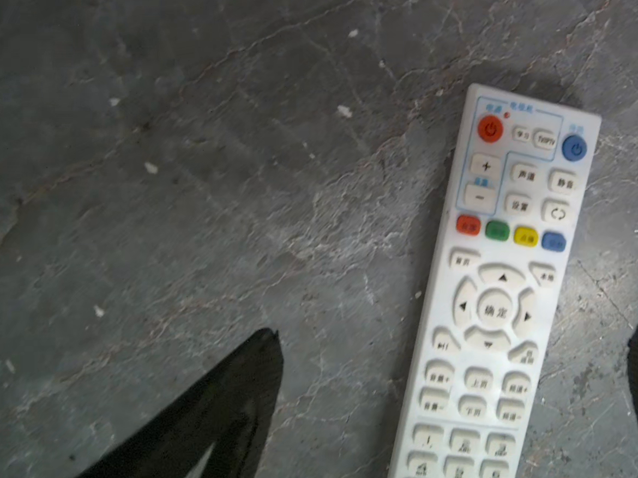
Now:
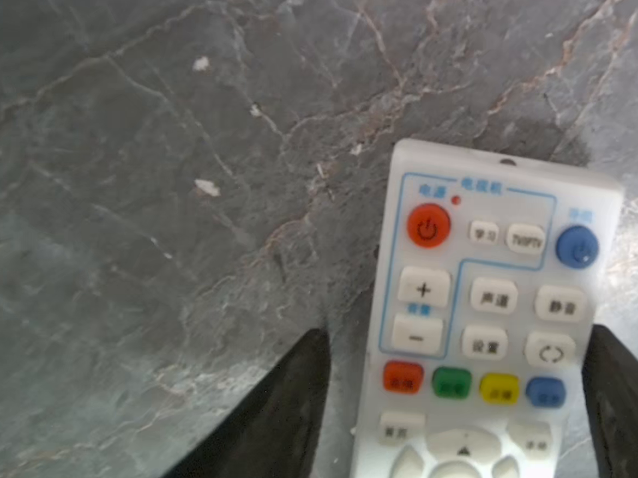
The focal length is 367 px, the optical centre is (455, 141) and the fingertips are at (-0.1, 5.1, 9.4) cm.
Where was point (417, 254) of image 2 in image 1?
[483, 145]
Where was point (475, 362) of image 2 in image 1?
[513, 216]
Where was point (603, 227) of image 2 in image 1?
[589, 137]
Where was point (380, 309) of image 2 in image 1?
[458, 179]
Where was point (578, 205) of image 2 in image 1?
[575, 123]
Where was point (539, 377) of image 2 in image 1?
[550, 230]
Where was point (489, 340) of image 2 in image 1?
[522, 201]
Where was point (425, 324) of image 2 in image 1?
[485, 189]
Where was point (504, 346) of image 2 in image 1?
[530, 206]
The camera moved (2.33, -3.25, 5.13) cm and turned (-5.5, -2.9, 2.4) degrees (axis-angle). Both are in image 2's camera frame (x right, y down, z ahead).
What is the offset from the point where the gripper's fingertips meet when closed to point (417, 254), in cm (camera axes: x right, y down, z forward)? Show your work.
Same point in image 1: (483, 145)
Lens distortion: small
With the camera's turn undone = (483, 145) rotated by (5.5, 2.9, -2.4) degrees = (501, 108)
Disparity in y = 108 - 254 = -146 px
Pixels from centre = 108 - 141 = -33 px
Depth = (focal length * move down - pixels from centre * move ahead) / disparity = (367 * (-3.25) - (-33) * 5.13) / (-146) = (-1192.75 - (-169.29)) / (-146) = -1023.46 / (-146) = 7.0 cm
Right of the camera ~ -0.7 cm
Down from the camera ~ 2.0 cm
Offset = (right, down, depth) - fingertips = (-0.7, 2.0, 7.0) - (-0.1, 5.1, 9.4) = (-0.6, -3.1, -2.4) cm
Between the fingers? no
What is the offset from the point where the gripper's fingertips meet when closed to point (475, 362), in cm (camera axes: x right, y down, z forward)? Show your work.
Same point in image 1: (513, 216)
Lens distortion: small
With the camera's turn undone = (513, 216) rotated by (5.5, 2.9, -2.4) degrees = (534, 178)
Disparity in y = 178 - 362 = -184 px
Pixels from centre = 178 - 141 = 37 px
Depth = (focal length * move down - pixels from centre * move ahead) / disparity = (367 * (-3.25) - 37 * 5.13) / (-184) = (-1192.75 - 189.81) / (-184) = -1382.56 / (-184) = 7.5 cm
Right of the camera ~ 0.4 cm
Down from the camera ~ 4.2 cm
Offset = (right, down, depth) - fingertips = (0.4, 4.2, 7.5) - (-0.1, 5.1, 9.4) = (0.5, -0.9, -1.9) cm
Between the fingers? maybe
